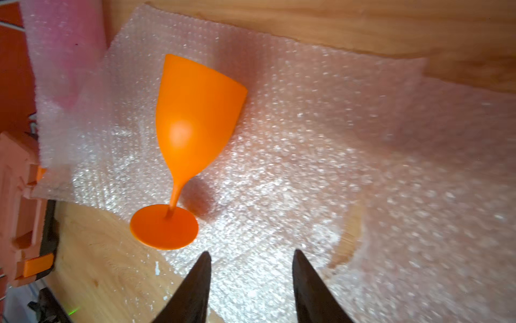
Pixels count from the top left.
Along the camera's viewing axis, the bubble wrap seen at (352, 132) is 170 millimeters out.
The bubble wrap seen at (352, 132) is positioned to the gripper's right.
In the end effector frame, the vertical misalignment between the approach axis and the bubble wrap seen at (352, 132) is 33 millimeters up.
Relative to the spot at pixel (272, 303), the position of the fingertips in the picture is higher.
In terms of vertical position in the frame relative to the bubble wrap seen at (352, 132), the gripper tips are further down.
